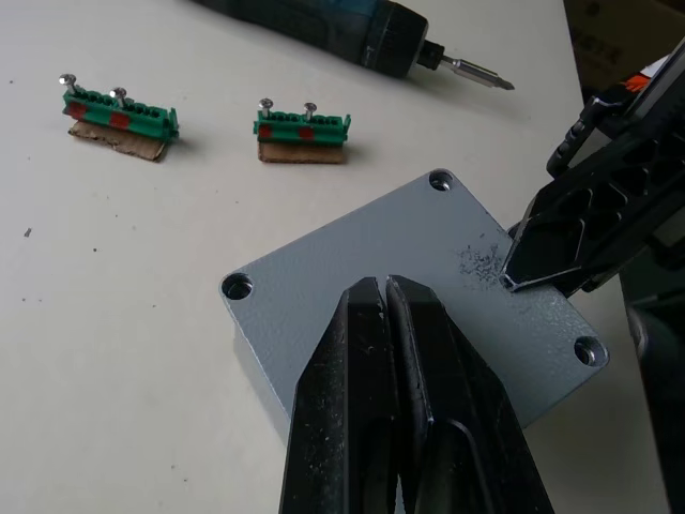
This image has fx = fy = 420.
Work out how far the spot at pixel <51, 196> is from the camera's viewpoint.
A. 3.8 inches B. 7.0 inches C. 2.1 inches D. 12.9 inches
B

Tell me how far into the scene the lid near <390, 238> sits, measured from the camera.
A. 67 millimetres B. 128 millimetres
B

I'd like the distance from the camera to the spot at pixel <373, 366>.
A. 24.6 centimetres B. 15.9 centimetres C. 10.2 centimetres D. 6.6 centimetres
D

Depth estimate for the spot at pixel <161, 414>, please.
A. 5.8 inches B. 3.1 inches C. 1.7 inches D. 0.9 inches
A

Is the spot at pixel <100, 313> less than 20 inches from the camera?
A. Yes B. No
A

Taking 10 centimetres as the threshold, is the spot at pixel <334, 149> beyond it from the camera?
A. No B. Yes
B

